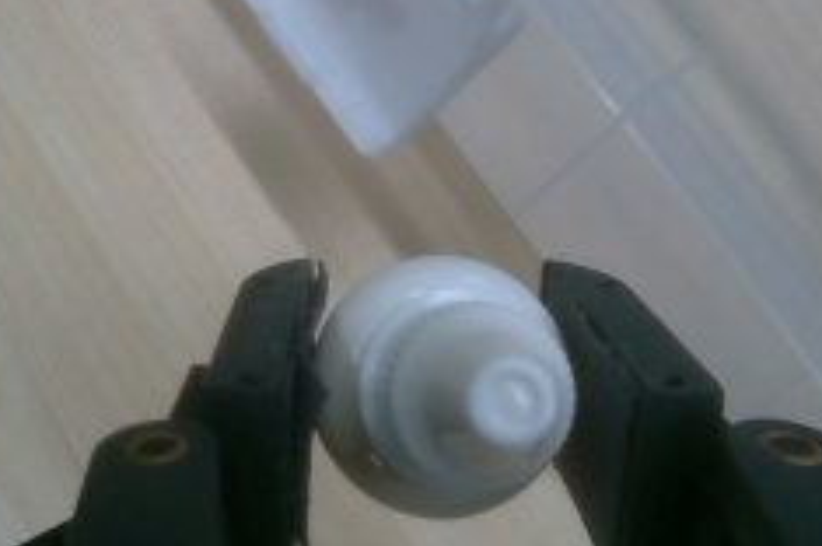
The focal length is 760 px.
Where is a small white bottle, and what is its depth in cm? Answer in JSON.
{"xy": [442, 362], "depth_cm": 7.5}
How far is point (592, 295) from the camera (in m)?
0.095
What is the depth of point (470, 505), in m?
0.080
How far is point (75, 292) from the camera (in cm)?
21.3
